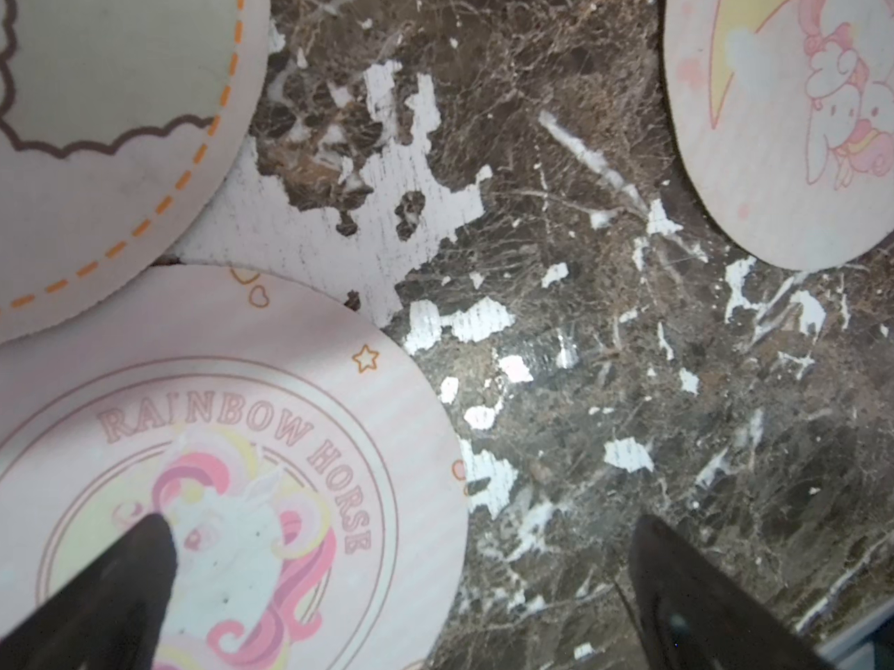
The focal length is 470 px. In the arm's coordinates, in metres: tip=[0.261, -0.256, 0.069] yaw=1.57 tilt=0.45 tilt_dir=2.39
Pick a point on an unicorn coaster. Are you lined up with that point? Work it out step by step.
Unicorn coaster: pixel (36, 436)
Spot straight below the gripper: (346, 416)
Offset right in the picture ~ -0.083 m
Offset up in the picture ~ 0.007 m, after correcting for the viewing angle (in raw pixels, the point is below the landing spot)
Picture right, in the arm's axes = (cos(yaw), sin(yaw)) = (cos(1.57), sin(1.57)) = (0.001, 1.000)
Picture up, in the arm's axes = (-sin(yaw), cos(yaw)) = (-1.000, 0.001)
Move = offset right * picture right + offset up * picture up = -0.083 * (0.001, 1.000) + 0.007 * (-1.000, 0.001) = (-0.007, -0.083) m
New position = tip + move = (0.261, -0.256) + (-0.007, -0.083) = (0.254, -0.339) m
Distance to move = sqrt((-0.007)**2 + (-0.083)**2) = 0.083 m
Lined up (within 0.02 m)? 0.083 >= 0.02, so no
